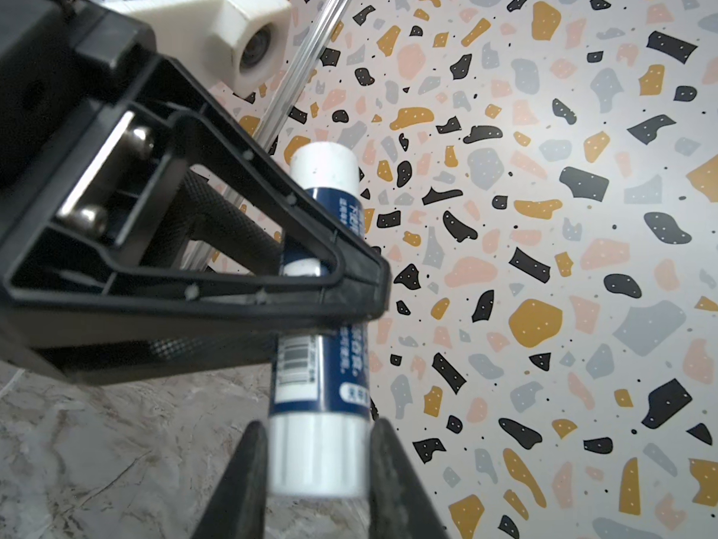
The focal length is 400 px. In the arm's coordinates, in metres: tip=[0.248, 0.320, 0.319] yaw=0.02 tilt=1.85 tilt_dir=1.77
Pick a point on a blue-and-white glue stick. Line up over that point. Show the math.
Blue-and-white glue stick: at (322, 353)
Spot straight below the gripper: (313, 439)
Offset right in the image ≈ -0.008 m (as if seen from straight overhead; perspective puts the point's pixel right of the landing spot)
Offset up in the image ≈ 0.002 m
Image right, in the arm's axes = (cos(yaw), sin(yaw)) = (cos(0.02), sin(0.02)) = (1.000, 0.020)
Image up, in the arm's axes = (-sin(yaw), cos(yaw)) = (-0.020, 1.000)
Move = offset right × image right + offset up × image up = -0.008 × (1.000, 0.020) + 0.002 × (-0.020, 1.000) = (-0.008, 0.002) m
Target = tip + move = (0.248, 0.320) + (-0.008, 0.002) = (0.240, 0.322) m
Distance to move = √((-0.008)² + 0.002²) = 0.008 m
Lined up to begin with (within 0.02 m)? 0.008 < 0.02, so yes
